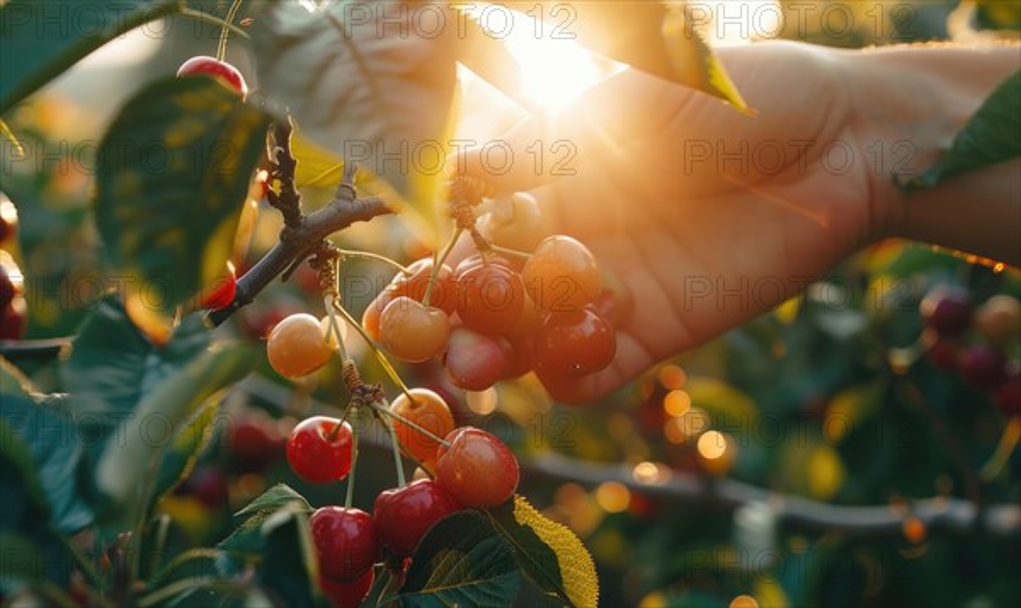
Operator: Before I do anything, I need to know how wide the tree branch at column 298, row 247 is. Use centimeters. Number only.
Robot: 0.9
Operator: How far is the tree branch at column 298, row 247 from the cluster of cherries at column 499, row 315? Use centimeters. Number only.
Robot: 7.3
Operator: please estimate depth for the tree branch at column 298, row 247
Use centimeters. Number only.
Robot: 40.2
